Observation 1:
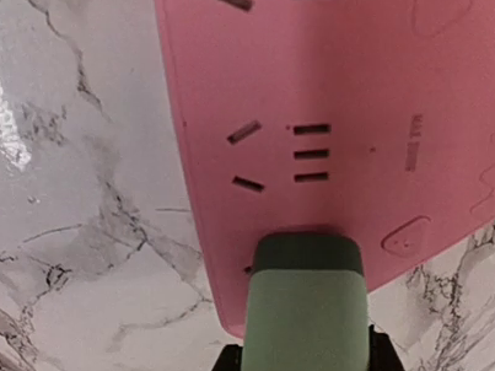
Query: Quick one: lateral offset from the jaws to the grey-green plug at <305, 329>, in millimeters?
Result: The off-center distance of the grey-green plug at <305, 329> from the gripper centerline is 2 millimeters to the right.
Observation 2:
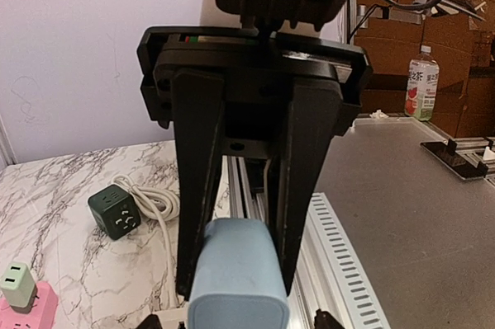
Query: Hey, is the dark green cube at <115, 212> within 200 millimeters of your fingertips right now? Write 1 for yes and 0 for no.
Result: 0
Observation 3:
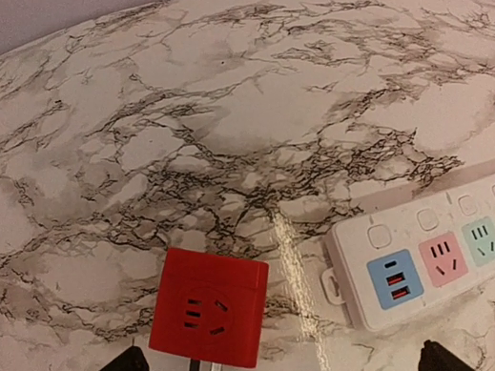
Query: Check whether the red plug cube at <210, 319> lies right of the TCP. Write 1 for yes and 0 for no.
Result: 0
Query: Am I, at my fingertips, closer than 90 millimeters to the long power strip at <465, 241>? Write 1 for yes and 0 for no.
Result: 0
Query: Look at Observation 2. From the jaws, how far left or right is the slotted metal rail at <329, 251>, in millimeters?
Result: The side-to-side move that centers the gripper on the slotted metal rail at <329, 251> is 118 millimeters to the right.
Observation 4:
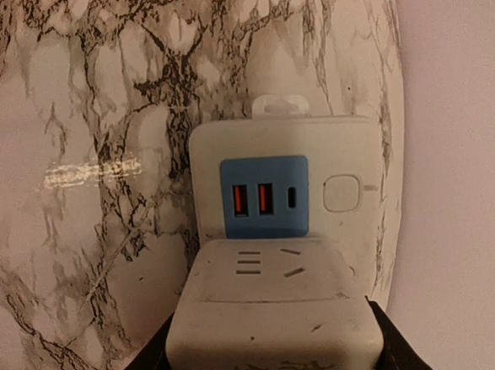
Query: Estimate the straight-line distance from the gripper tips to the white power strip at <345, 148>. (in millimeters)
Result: Straight-line range from the fingertips to the white power strip at <345, 148>: 71 millimeters.
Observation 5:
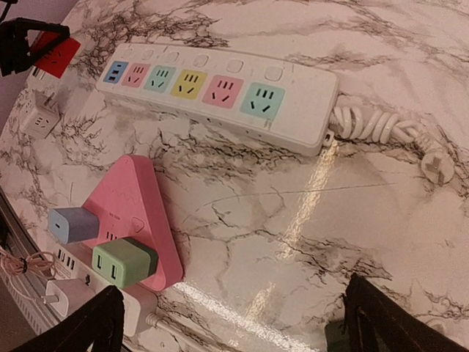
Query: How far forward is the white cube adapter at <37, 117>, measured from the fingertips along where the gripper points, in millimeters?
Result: Ignoring sideways offset, the white cube adapter at <37, 117> is ahead of the fingertips along the gripper's pointing direction by 274 millimeters.
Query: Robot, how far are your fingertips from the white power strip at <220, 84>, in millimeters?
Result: The distance separating the white power strip at <220, 84> from the fingertips is 203 millimeters.
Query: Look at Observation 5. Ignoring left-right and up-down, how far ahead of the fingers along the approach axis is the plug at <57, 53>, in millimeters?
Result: Moving straight along its axis, the tool tip reaches the level of the plug at <57, 53> after 262 millimeters.
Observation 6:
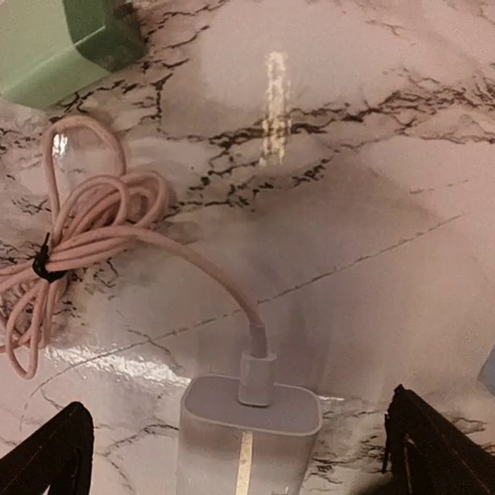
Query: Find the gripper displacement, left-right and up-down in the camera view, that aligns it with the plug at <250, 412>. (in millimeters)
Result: Depth aside, aligning with the plug at <250, 412> needs a move of 4 millimeters to the right and 4 millimeters up.
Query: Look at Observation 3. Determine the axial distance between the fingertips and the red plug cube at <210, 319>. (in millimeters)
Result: The fingertips would draw level with the red plug cube at <210, 319> after a forward move of 56 millimeters.
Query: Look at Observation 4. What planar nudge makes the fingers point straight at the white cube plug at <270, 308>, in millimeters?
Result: The alignment correction needed for the white cube plug at <270, 308> in the gripper's frame is 1 millimeter to the right and 27 millimeters up.
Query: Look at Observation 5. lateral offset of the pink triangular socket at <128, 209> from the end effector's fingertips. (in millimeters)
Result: The side offset from the fingertips to the pink triangular socket at <128, 209> works out to 96 millimeters to the left.
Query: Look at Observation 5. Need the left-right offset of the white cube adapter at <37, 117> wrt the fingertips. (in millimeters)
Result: The side offset from the fingertips to the white cube adapter at <37, 117> works out to 314 millimeters to the left.
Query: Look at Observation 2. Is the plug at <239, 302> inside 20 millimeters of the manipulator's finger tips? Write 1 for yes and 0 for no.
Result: 0
